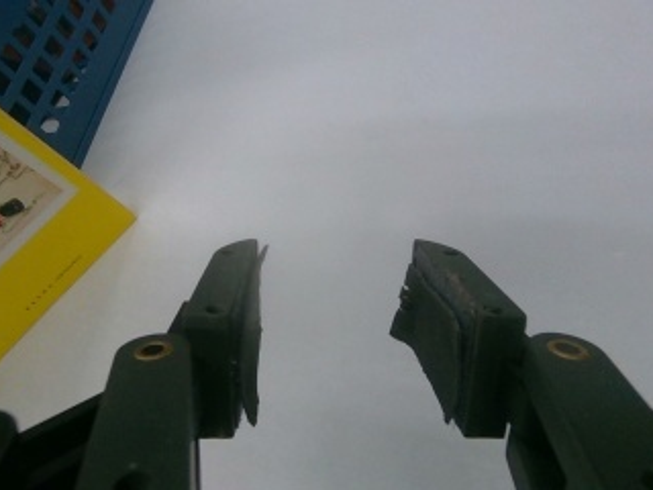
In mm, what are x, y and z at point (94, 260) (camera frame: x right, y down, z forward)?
(-131, 9, 241)

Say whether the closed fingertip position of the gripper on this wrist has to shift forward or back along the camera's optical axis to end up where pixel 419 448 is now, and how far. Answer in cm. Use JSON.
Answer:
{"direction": "forward", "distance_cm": 5.0}

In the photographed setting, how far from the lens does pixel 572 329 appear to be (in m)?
0.166

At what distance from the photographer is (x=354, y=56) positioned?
25.4 centimetres

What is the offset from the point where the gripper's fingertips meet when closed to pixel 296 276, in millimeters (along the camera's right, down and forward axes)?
(-15, 8, 92)

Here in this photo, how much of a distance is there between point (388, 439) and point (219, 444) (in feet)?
0.231

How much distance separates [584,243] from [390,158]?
0.295ft

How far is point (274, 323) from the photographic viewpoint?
0.198 metres

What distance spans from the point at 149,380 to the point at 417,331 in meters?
0.059

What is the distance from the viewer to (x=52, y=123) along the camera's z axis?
26.2 cm

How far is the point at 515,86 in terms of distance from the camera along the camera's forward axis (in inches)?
8.50

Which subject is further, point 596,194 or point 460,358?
point 596,194

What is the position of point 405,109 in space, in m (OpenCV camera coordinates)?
(0.039, -0.069, 0.228)

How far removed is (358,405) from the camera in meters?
0.174

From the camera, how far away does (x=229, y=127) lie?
257 mm

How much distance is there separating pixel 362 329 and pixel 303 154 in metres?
0.099

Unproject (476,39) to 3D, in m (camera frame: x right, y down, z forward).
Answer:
(0.077, -0.106, 0.235)

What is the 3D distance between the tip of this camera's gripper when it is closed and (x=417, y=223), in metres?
0.097

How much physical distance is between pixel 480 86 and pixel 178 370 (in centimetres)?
20.9

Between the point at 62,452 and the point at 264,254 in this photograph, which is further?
the point at 264,254

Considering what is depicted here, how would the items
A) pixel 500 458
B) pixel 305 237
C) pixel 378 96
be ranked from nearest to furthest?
pixel 500 458 → pixel 305 237 → pixel 378 96

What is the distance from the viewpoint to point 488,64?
0.226 meters

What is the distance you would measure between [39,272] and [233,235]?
105mm

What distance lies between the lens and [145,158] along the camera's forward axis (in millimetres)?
267

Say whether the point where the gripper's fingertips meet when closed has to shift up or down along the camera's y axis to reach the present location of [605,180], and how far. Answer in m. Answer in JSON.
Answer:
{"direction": "up", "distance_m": 0.033}

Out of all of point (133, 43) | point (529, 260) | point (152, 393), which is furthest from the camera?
point (133, 43)

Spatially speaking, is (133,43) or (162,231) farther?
(133,43)
